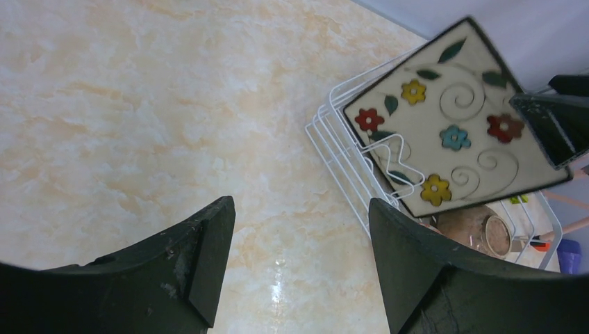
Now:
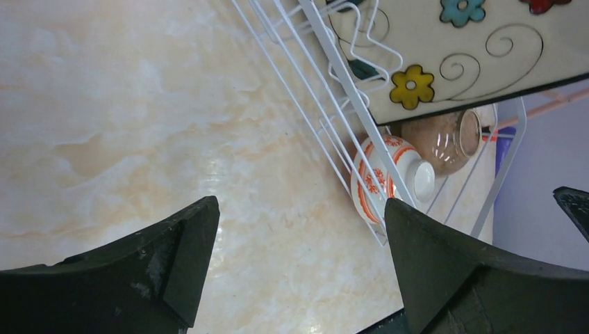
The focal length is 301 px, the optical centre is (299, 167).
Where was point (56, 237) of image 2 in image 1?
hidden
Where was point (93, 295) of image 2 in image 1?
on the gripper
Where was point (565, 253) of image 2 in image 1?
out of view
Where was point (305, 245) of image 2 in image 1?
[355, 315]
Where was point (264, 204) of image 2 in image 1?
[324, 273]
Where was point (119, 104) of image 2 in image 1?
[246, 197]
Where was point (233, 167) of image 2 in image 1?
[305, 243]
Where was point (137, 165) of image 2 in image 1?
[250, 233]
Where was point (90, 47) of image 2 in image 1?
[237, 166]
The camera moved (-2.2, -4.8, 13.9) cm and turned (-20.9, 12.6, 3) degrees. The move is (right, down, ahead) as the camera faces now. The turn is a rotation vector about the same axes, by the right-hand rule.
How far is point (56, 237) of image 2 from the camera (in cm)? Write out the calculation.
Same point in image 1: hidden, so can't triangulate
Estimated depth ≈ 20.5 cm
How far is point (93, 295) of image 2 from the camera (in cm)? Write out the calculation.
Same point in image 1: it moves with the camera, so can't triangulate
Estimated depth ≈ 6.1 cm
